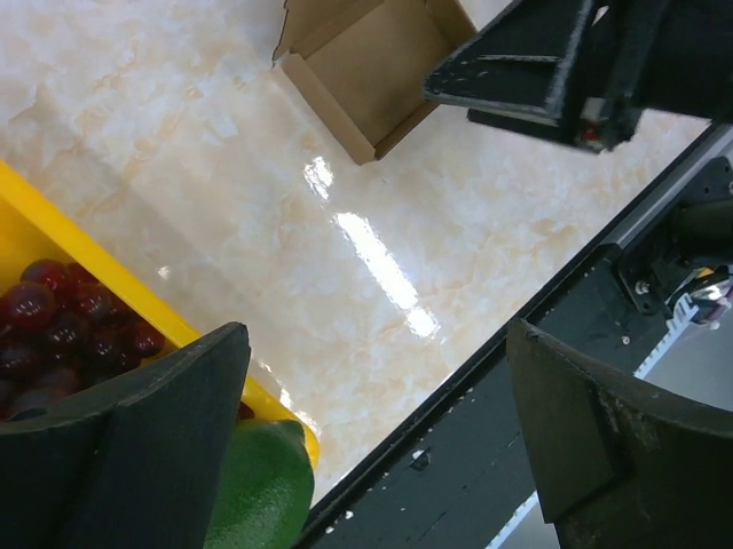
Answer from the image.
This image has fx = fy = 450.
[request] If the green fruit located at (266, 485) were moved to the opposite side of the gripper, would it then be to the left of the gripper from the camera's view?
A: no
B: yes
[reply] A
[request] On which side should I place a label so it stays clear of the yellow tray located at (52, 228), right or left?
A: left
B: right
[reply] B
